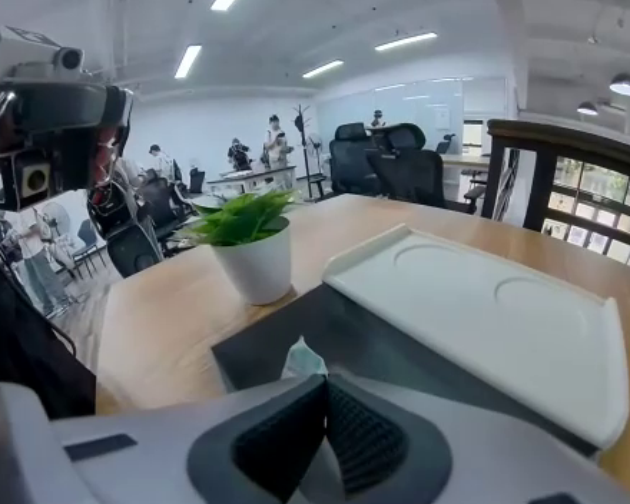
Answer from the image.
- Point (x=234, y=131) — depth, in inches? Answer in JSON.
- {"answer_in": 181.3}
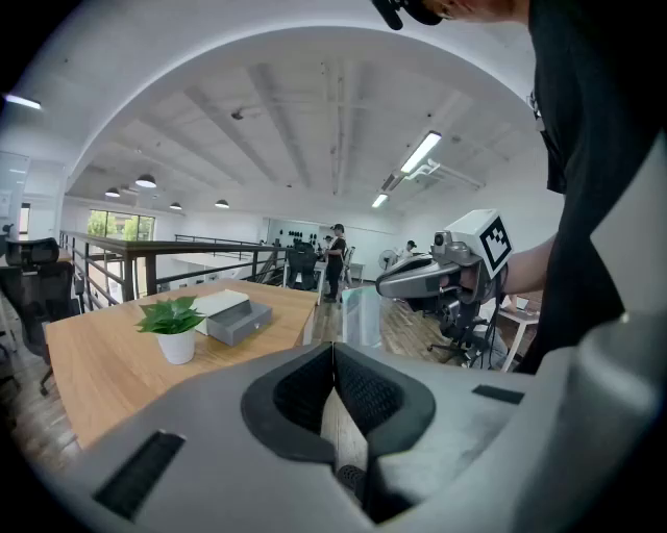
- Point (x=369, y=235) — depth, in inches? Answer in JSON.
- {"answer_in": 232.4}
